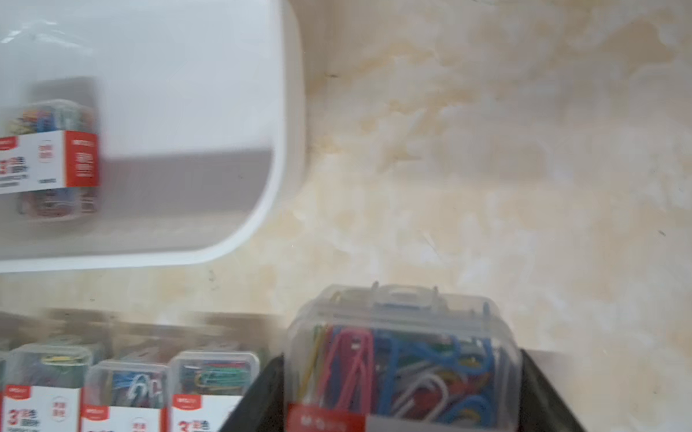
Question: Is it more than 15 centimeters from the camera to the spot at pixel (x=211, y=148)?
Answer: yes

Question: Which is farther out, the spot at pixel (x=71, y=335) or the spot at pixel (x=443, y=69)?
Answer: the spot at pixel (x=71, y=335)

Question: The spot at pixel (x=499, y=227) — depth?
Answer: 22.1 centimeters

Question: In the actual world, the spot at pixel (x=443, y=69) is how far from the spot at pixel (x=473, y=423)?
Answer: 19.4 centimeters

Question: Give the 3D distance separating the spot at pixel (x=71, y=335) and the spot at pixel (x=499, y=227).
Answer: 28.1 centimeters

